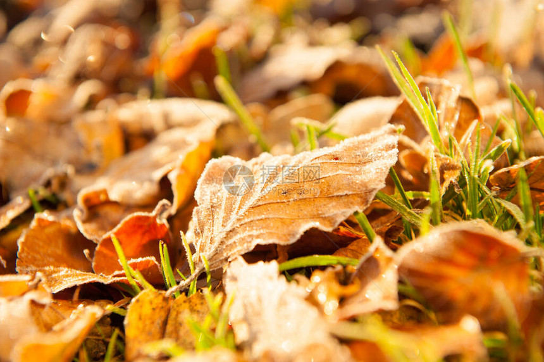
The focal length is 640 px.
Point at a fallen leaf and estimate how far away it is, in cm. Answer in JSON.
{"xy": [286, 196], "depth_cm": 20.3}
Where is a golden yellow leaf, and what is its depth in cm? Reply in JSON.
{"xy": [469, 272], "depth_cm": 17.1}
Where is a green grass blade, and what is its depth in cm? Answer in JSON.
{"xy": [459, 49], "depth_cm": 25.9}
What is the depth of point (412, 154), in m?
0.222
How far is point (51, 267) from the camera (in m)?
0.218
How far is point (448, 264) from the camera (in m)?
0.172
